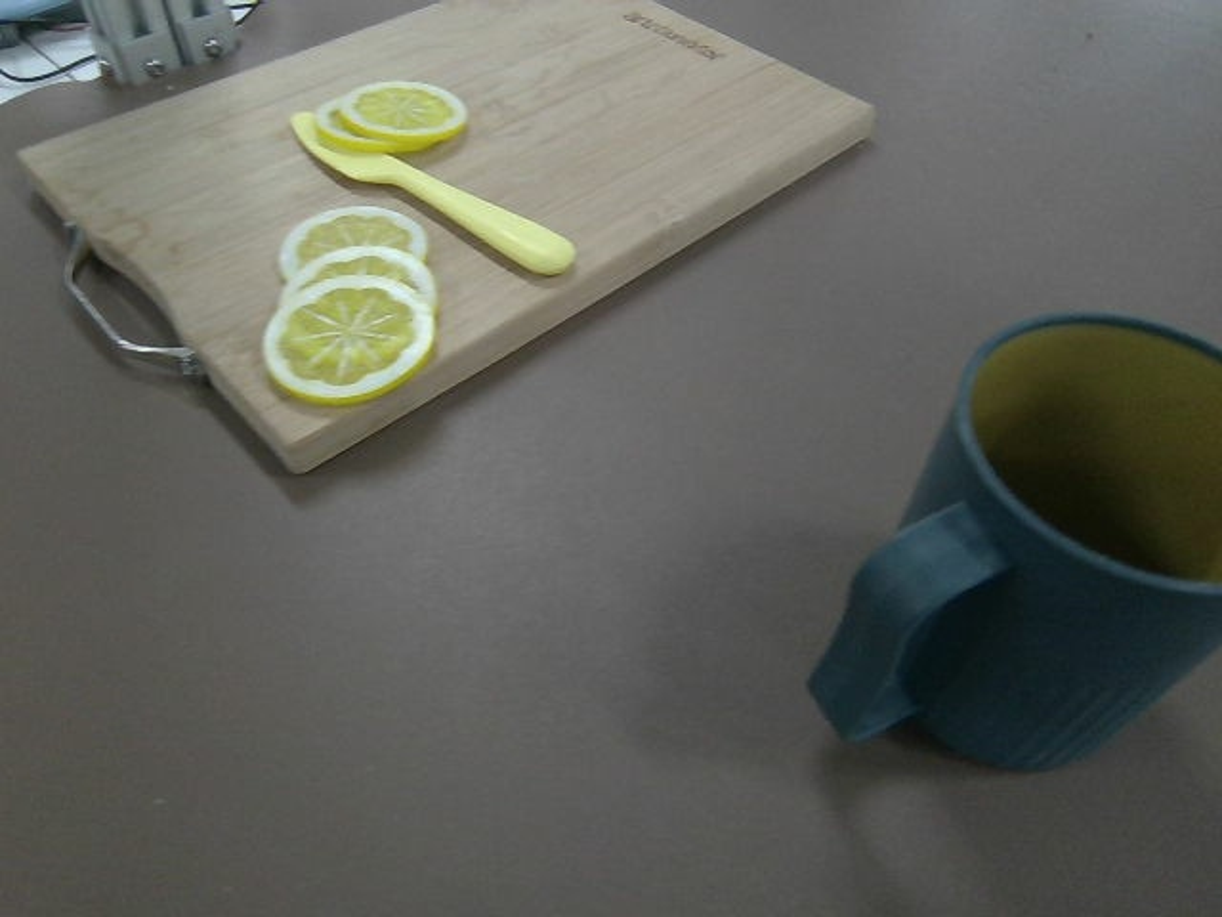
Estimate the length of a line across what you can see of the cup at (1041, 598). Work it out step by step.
Physical size ≈ 12.0 cm
Endpoints: (973, 756), (1160, 325)
Apparent size = √((1160 − 973)² + (756 − 325)²) = 470 px
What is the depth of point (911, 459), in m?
0.32
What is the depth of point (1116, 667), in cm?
19.5
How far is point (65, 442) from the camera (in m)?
0.31
